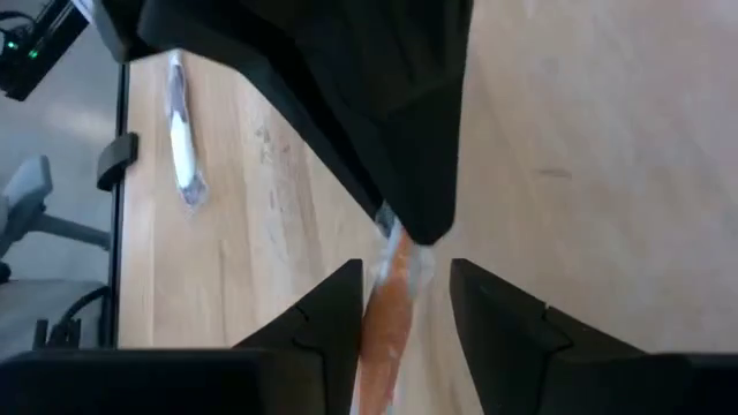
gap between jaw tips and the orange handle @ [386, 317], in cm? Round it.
2 centimetres, roughly.

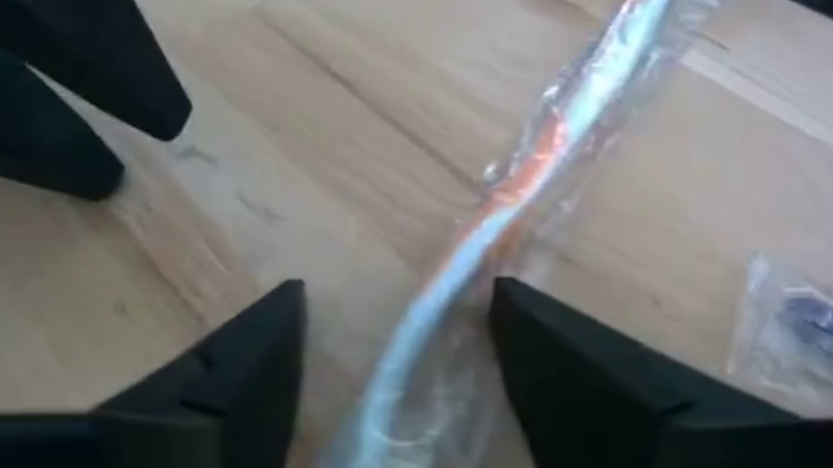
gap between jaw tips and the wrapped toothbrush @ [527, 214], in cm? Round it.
3 centimetres, roughly.

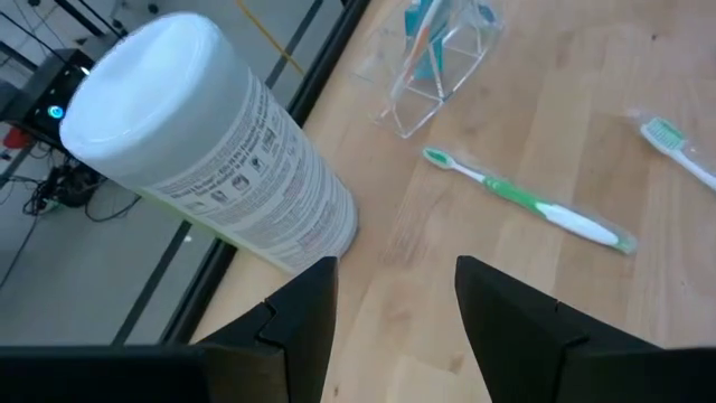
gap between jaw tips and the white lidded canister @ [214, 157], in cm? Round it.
13 centimetres, roughly.

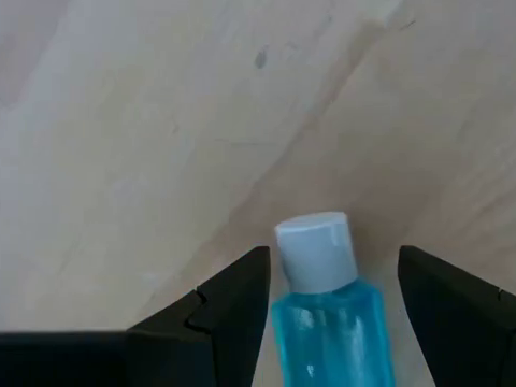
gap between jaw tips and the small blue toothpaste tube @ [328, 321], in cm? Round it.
2 centimetres, roughly.

